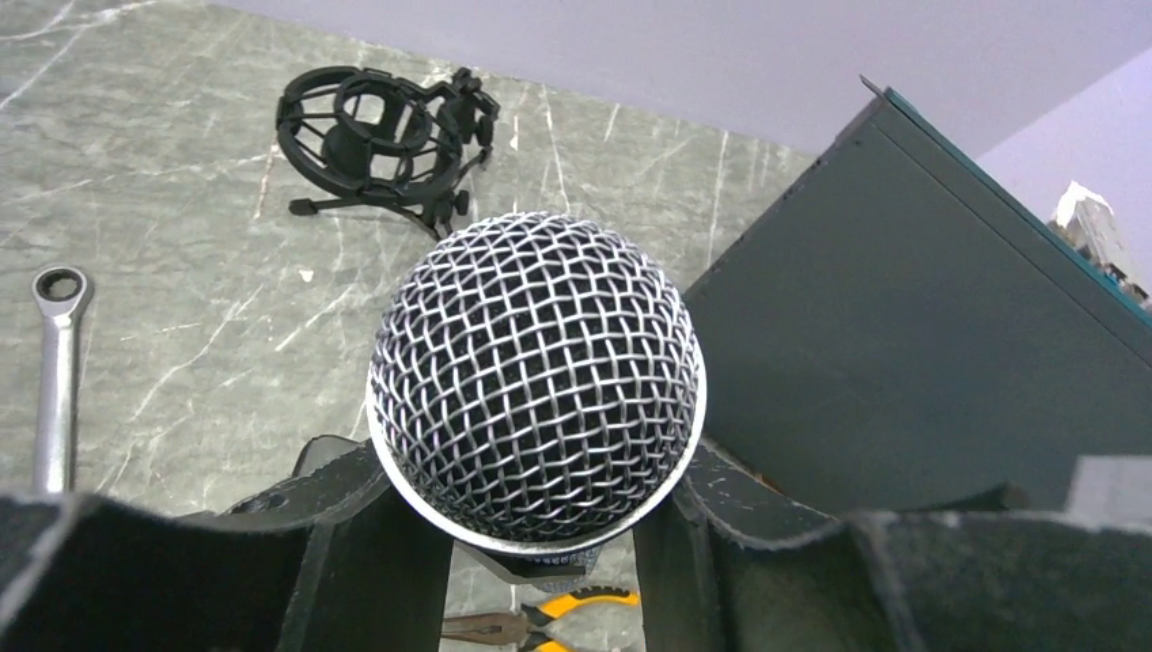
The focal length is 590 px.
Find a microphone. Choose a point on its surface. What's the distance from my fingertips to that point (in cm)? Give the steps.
Where the fingertips would meet: pixel (550, 398), depth ≈ 14.9 cm
Microphone: pixel (537, 379), depth ≈ 8.6 cm
Forward = object depth - fingertip depth = 8.6 - 14.9 = -6.3 cm
Right of the fingertips ≈ 0.1 cm
Down from the fingertips ≈ -1.0 cm
Distance = sqrt(forward^2 + right^2 + down^2) = sqrt((-6.3)^2 + 0.1^2 + (-1.0)^2) = 6.4 cm
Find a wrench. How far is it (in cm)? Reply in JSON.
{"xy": [56, 374], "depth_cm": 39.7}
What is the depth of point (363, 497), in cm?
8.0
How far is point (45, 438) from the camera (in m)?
0.383
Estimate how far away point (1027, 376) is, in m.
0.416
